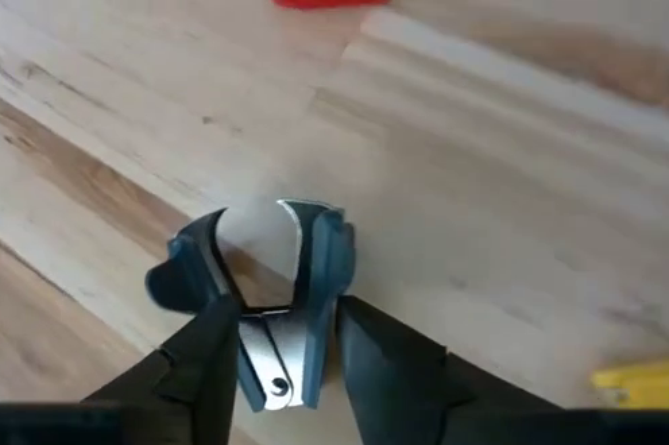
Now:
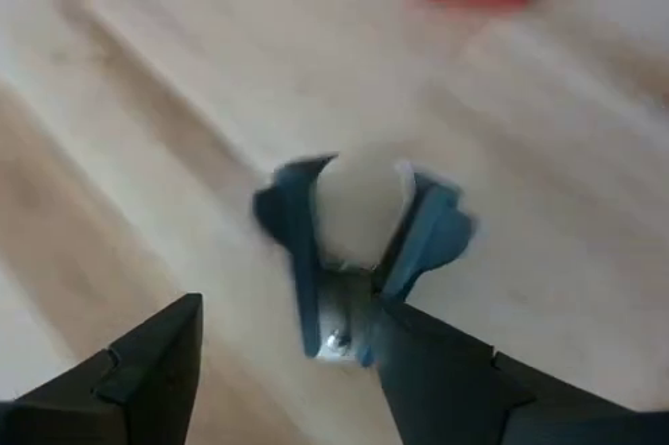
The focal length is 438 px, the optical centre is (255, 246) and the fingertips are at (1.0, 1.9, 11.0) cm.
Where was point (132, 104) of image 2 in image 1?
[51, 176]
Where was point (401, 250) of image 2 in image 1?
[309, 284]
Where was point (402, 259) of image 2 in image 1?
[312, 292]
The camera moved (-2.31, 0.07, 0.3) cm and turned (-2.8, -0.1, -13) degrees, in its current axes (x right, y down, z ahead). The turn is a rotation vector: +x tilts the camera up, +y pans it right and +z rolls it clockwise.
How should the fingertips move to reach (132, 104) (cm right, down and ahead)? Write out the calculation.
Same point in image 1: (51, 176)
Lens distortion: small
Corrected for the turn = (51, 176) rotated by (2.8, 0.1, 13) degrees = (73, 109)
Disparity in x = 73 − 132 = -59 px
Pixels from centre = 73 − 255 = -182 px
Depth = (focal length × move right − pixels from centre × move ahead) ÷ disparity = (438 × (-2.31) − (-182) × 0.3) ÷ (-59) = (-1011.78 − (-54.6)) ÷ (-59) = -957.18 ÷ (-59) = 16.2 cm
Right of the camera = (x − centre x) × depth ÷ focal length = (132 − 255) × 16.2 ÷ 438 = -4.5 cm
Down from the camera = (y − centre y) × depth ÷ focal length = (104 − 246) × 16.2 ÷ 438 = -5.3 cm
Offset = (right, down, depth) − fingertips = (-4.5, -5.3, 16.2) − (1.0, 1.9, 11.0) = (-5.5, -7.2, 5.2) cm
Between the fingers? no
